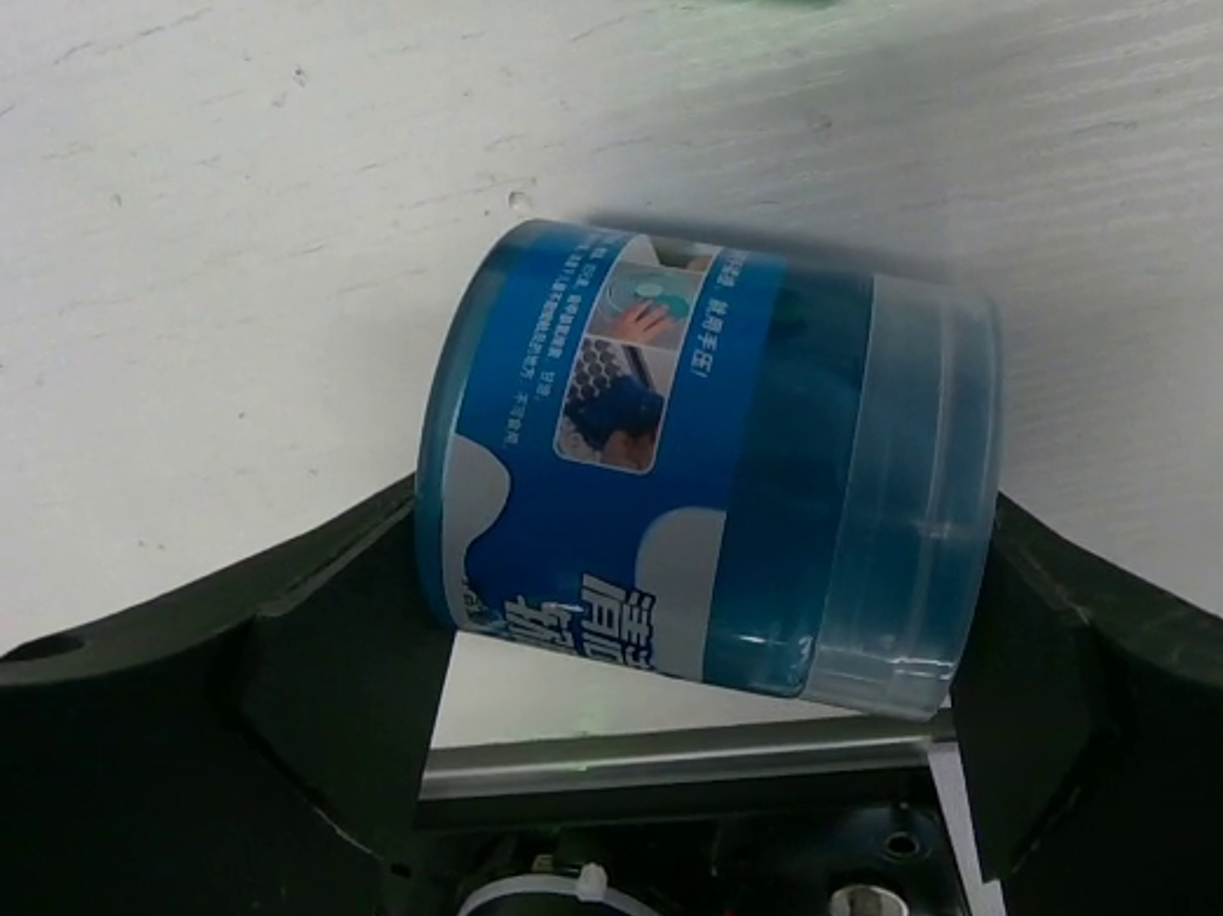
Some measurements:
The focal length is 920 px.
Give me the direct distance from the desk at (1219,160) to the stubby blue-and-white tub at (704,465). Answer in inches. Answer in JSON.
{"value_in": 3.8}

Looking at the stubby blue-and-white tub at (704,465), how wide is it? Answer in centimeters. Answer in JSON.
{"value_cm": 6.9}

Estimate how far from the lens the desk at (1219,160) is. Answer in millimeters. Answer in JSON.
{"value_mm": 141}

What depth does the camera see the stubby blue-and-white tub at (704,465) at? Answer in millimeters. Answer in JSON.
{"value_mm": 108}

